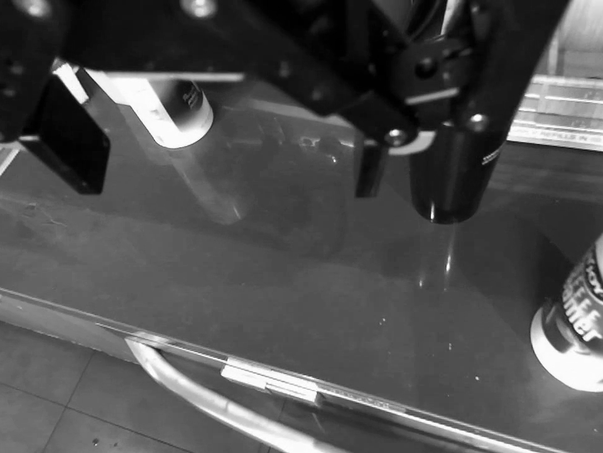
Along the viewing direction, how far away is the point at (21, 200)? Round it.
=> Maybe 55 cm.
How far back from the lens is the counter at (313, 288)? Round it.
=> Maybe 43 cm.
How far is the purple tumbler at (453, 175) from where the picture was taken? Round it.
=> Roughly 37 cm from the viewpoint.
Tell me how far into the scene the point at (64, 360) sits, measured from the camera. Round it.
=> 140 cm.
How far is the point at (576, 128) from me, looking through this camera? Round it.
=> It's roughly 43 cm from the lens.
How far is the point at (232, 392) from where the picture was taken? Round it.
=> Estimated at 48 cm.
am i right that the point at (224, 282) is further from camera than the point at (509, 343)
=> Yes.
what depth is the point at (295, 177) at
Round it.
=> It's roughly 50 cm from the lens.
